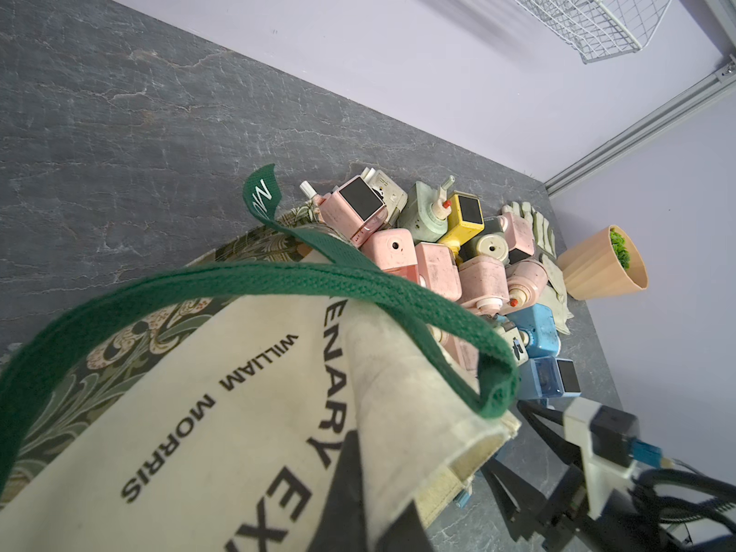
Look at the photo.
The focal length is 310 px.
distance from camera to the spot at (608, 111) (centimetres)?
68.0 centimetres
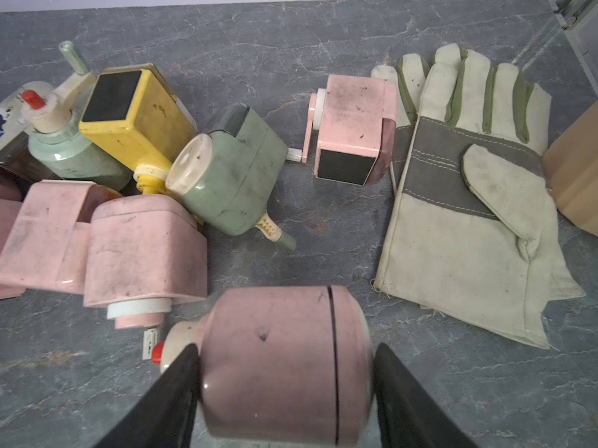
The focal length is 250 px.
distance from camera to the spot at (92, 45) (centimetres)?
30.7 centimetres
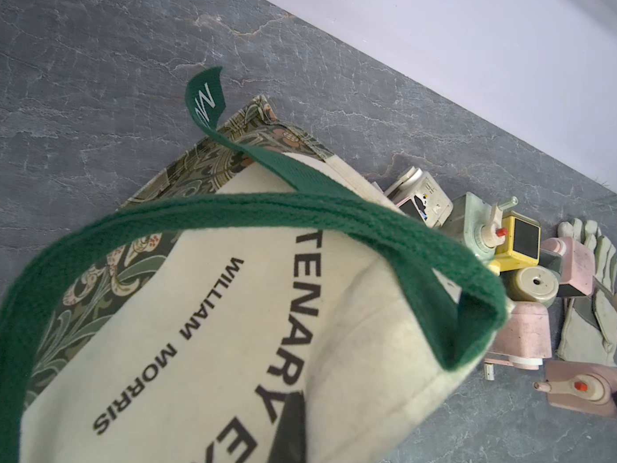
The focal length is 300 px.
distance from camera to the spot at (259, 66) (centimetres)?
37.7 centimetres
